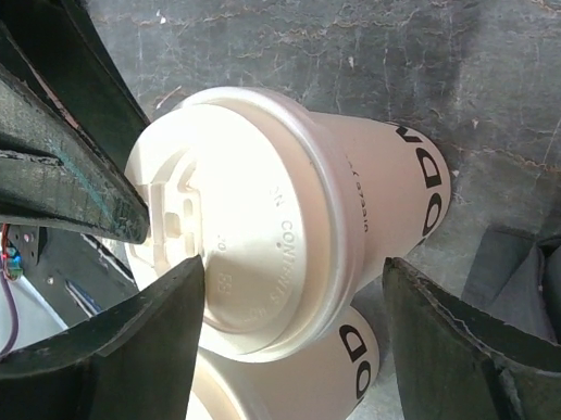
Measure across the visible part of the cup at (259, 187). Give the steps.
Actual size ≈ 7.6 cm
Edges: (179, 106), (358, 288)
Size in the image = √((358 - 179)² + (288 - 106)²) = 255 px
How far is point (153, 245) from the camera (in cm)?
15.3
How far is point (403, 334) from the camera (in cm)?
12.0
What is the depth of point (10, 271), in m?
0.559
